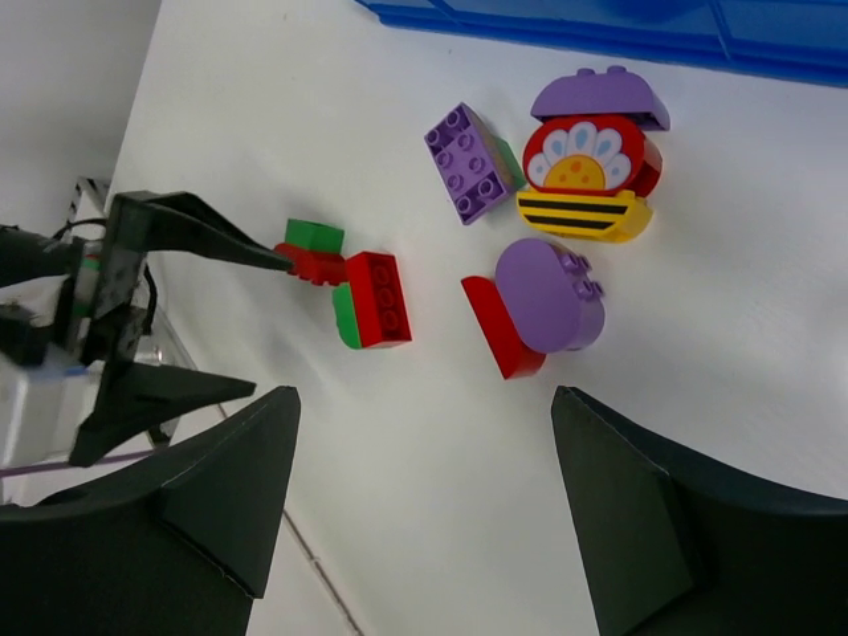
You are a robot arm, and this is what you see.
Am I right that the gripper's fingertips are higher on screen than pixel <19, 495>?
Yes.
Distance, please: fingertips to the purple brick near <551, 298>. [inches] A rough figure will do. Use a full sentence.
The straight-line distance between the gripper tips and the purple brick near <551, 298> is 5 inches.
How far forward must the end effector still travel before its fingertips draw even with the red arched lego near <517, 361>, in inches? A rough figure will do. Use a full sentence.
The approach-axis offset between the TCP and the red arched lego near <517, 361> is 3 inches.
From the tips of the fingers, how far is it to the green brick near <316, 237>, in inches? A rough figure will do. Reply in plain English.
Distance from the fingertips to the green brick near <316, 237>: 10 inches.
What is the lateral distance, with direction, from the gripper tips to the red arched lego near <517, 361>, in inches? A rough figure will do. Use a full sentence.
Centering the tool tip on the red arched lego near <517, 361> calls for a sideways translation of 2 inches to the right.
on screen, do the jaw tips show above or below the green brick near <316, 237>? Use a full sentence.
The jaw tips appear below the green brick near <316, 237> in the picture.
